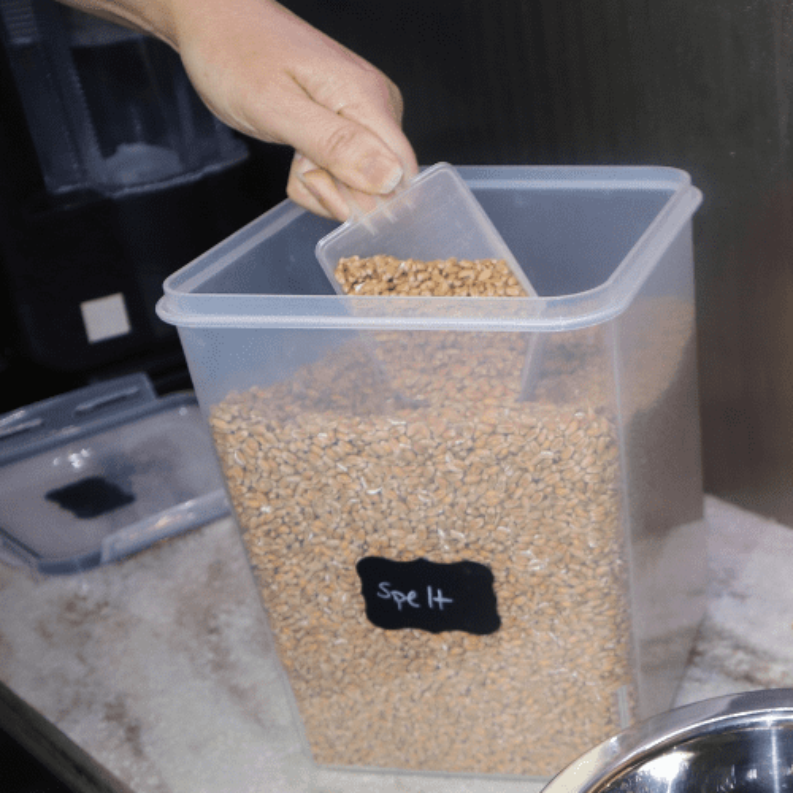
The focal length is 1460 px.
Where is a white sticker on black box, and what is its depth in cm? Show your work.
Location: (105, 317)
Edges: (83, 324), (126, 311)
Span in pixels = √((126 - 83)² + (324 - 311)²) = 45 px
Real span ≈ 3.1 cm
Distance from the camera = focal length × real span / span in pixels = 1460 × 3.1 / 45 = 100.6 cm
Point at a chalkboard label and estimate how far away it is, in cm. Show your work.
Location: (429, 595)
Edges: (362, 586), (495, 605)
Span in pixels = √((495 - 362)² + (605 - 586)²) = 134 px
Real span ≈ 6.0 cm
Distance from the camera = focal length × real span / span in pixels = 1460 × 6.0 / 134 = 65.4 cm
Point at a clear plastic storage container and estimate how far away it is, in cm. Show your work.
Location: (468, 476)
Edges: (463, 172), (473, 771)
Span in pixels = √((473 - 463)² + (771 - 172)²) = 599 px
Real span ≈ 26.4 cm
Distance from the camera = focal length × real span / span in pixels = 1460 × 26.4 / 599 = 64.3 cm
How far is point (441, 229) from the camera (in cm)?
68.1
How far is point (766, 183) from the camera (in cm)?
70.9
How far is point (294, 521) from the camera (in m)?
0.652
